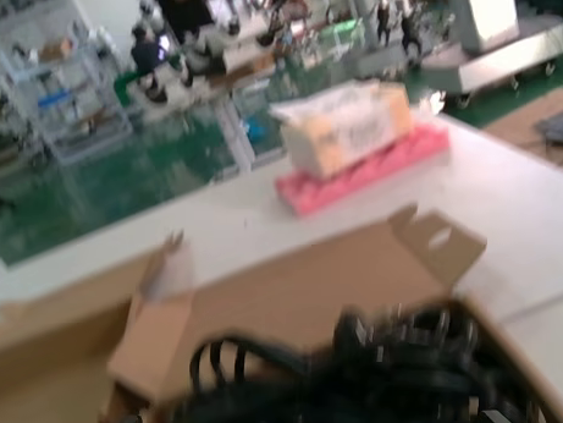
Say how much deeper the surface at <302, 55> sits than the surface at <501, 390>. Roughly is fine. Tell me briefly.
That's about 494 centimetres.

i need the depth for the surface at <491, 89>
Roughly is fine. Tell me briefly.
Estimated at 222 centimetres.

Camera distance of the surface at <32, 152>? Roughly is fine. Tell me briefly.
535 centimetres, roughly.

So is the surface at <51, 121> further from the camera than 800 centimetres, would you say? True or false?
False.

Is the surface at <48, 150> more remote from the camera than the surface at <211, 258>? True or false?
True.

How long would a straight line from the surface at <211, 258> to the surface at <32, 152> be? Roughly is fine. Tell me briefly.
roughly 548 centimetres

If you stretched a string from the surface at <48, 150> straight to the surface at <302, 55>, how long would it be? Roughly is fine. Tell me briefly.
298 centimetres

